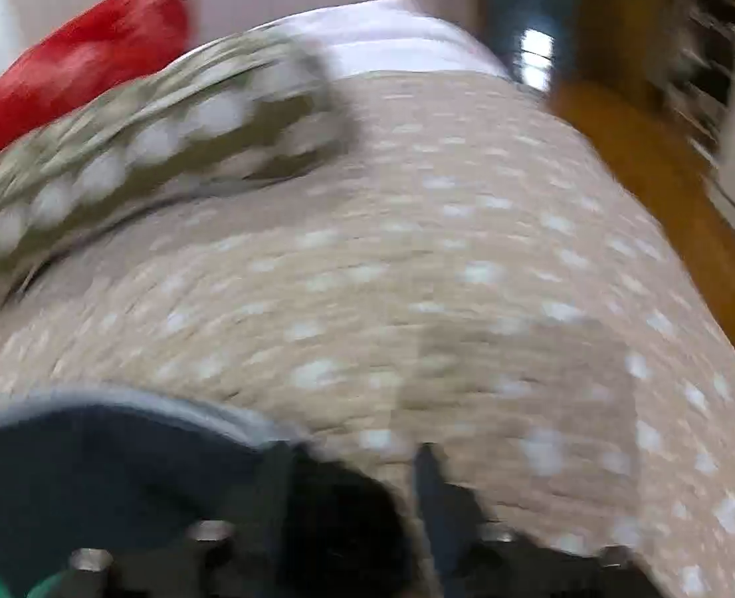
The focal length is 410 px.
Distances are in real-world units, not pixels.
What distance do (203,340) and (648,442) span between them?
221 mm

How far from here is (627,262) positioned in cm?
19.2

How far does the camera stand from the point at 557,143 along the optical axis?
0.986 ft

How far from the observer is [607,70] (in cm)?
192.8

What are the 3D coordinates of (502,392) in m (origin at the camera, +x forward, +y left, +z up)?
(0.153, -0.054, -0.036)

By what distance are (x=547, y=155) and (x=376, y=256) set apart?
166mm

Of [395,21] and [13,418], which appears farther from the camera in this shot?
[395,21]

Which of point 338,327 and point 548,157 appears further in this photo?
point 548,157

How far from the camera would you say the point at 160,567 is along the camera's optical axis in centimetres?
5.9

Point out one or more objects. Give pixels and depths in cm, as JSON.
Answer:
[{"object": "pants", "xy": [106, 474], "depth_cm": 15.3}]

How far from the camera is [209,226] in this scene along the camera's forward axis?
0.910ft

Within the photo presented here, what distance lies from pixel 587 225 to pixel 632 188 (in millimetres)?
1326

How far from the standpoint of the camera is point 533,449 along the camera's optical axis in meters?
0.135

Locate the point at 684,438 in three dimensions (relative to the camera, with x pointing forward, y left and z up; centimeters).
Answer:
(12.7, -13.6, -5.3)

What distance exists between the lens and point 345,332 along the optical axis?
0.193m

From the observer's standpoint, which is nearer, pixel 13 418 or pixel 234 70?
pixel 13 418

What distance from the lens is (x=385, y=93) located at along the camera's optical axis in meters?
0.408

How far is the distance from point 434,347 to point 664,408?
0.108 metres
